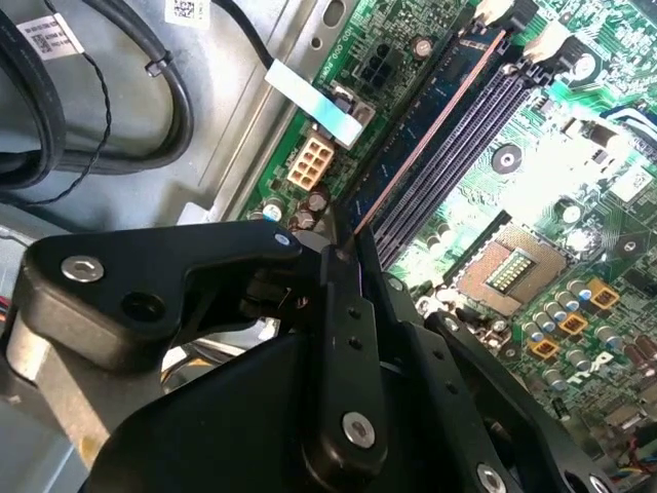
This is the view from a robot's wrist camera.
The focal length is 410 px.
**Distance from camera: which is greater, the spot at <376, 257> or the spot at <391, 438>?**
spot at <376, 257>

**Distance from camera: which is greater, the spot at <413, 169> or the spot at <269, 438>?**
spot at <413, 169>

**what depth is the spot at <116, 79> at
Answer in mm.**
156

